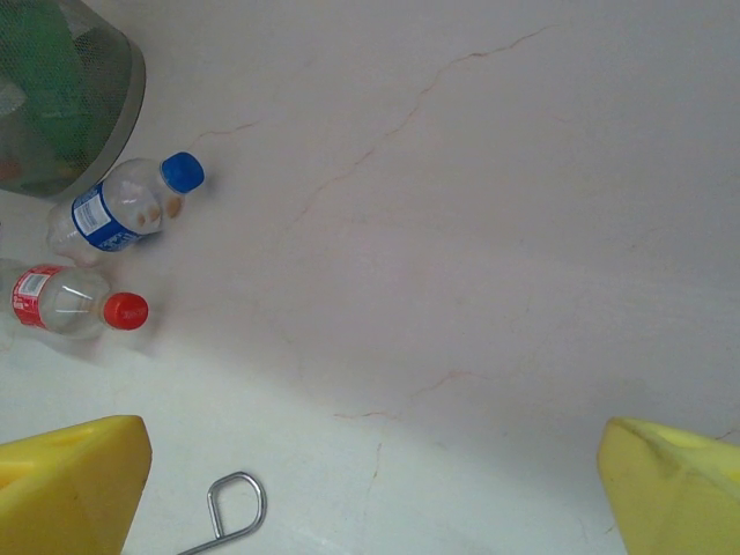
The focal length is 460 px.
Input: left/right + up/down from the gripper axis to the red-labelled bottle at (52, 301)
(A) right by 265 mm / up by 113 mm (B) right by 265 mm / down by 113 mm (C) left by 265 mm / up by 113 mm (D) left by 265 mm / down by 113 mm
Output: D
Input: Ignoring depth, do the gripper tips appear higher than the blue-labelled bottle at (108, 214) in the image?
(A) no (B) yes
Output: A
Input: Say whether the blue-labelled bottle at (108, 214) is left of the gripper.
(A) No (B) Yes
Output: B
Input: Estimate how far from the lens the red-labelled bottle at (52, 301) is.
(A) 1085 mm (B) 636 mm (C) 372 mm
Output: C
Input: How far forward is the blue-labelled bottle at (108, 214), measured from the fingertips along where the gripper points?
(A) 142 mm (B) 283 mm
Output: B
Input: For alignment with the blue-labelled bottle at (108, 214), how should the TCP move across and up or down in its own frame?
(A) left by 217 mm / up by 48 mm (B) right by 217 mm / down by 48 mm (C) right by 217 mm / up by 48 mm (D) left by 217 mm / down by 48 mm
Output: D
